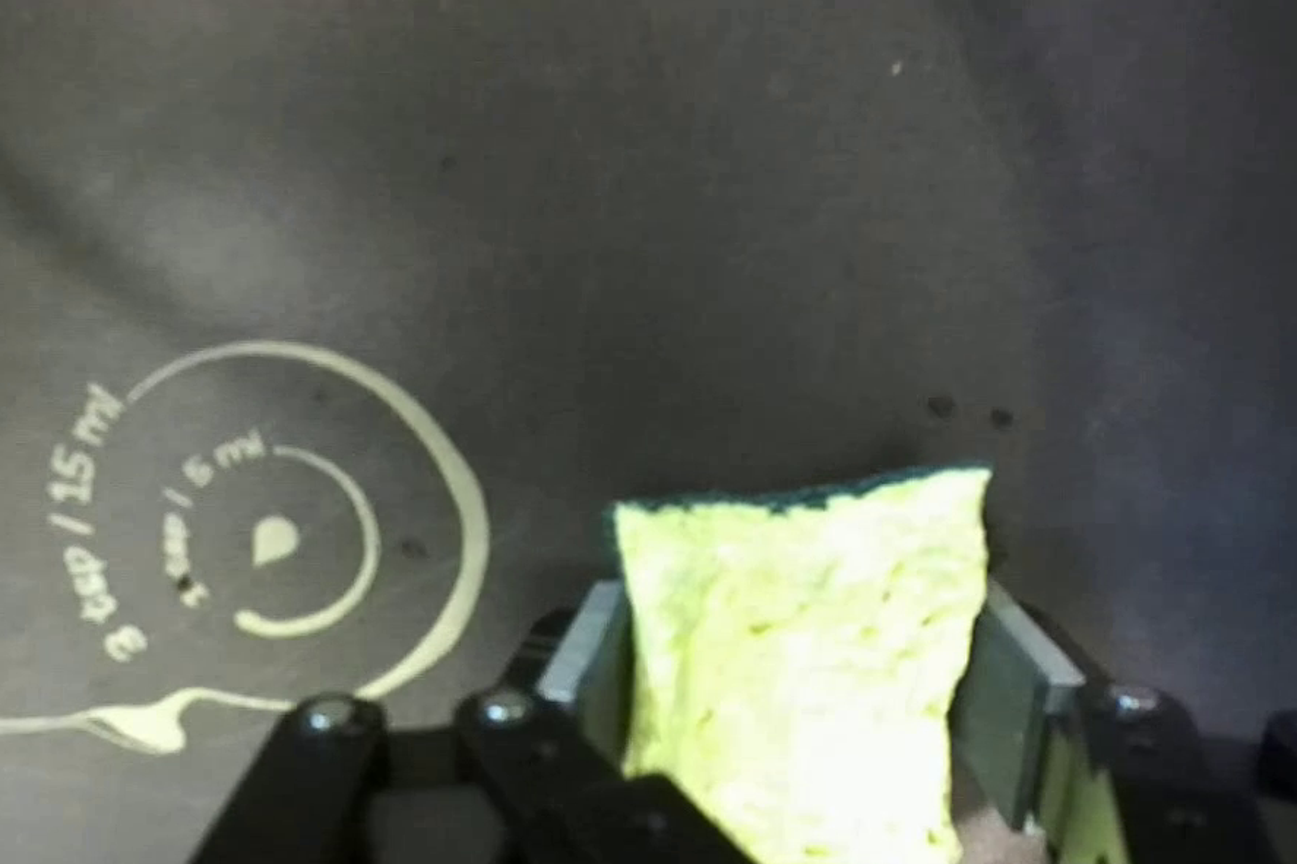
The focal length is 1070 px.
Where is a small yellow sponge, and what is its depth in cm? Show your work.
Pixel: (807, 594)
Edge pixels: (635, 691), (961, 674)
Size in pixels = sqrt((961 - 635)^2 + (691 - 674)^2) = 326 px
True size ≈ 4.5 cm
Distance = focal length * true size / size in pixels = 1070 * 4.5 / 326 = 14.8 cm
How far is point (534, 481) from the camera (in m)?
0.155
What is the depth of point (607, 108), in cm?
13.8
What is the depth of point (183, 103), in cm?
13.4
